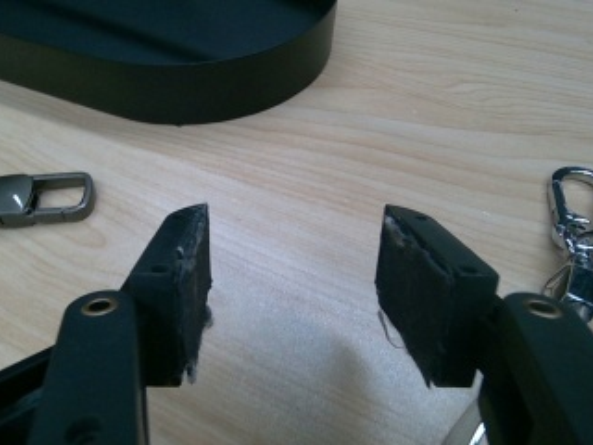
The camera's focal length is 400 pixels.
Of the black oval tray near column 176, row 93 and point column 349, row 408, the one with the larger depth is the black oval tray near column 176, row 93.
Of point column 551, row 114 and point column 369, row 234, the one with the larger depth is point column 551, row 114.
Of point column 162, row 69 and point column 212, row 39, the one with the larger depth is point column 212, row 39.
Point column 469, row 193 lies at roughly 0.163 m from the camera.
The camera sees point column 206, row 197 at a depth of 0.155 m.
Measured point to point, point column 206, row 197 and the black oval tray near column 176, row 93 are 0.048 m apart.
